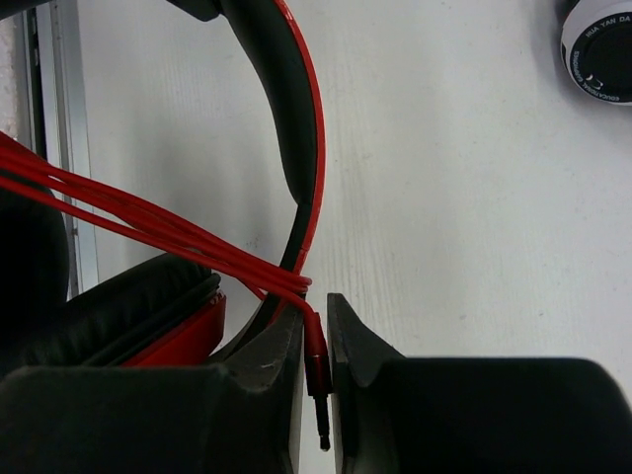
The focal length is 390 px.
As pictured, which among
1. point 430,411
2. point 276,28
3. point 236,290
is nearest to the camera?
point 430,411

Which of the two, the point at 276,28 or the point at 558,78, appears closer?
the point at 276,28

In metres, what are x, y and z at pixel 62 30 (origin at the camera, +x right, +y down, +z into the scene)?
(-0.197, -0.160, 0.292)

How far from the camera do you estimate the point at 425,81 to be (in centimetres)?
30.8

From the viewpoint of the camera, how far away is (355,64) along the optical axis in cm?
30.5

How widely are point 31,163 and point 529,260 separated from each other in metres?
0.316

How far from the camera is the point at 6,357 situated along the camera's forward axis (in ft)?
0.318

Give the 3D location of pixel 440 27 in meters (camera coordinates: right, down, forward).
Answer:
(0.098, -0.173, 0.313)

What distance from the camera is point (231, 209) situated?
29.0 cm

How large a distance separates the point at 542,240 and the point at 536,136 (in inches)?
3.31

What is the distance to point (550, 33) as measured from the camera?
0.319 metres

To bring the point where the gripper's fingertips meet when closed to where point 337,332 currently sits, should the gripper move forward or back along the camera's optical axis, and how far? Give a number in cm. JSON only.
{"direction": "back", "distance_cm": 4.5}

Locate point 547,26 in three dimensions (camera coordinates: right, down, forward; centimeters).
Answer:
(18.9, -17.8, 31.9)

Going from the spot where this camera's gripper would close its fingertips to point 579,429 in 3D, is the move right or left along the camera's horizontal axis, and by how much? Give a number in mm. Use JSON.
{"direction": "right", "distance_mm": 22}

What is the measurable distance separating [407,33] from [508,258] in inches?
7.75

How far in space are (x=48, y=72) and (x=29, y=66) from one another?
0.58 inches

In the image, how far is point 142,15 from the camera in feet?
0.975

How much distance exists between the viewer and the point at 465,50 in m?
0.313

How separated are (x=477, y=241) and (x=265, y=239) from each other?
164 mm

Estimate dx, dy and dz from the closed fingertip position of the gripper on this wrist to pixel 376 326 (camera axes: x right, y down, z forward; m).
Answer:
(0.044, 0.041, 0.143)

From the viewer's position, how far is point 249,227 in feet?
0.952

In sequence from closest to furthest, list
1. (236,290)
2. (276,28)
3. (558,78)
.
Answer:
(276,28), (236,290), (558,78)

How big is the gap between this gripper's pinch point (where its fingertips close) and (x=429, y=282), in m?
0.170

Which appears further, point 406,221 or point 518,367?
point 406,221

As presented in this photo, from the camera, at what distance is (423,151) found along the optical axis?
30.4 centimetres
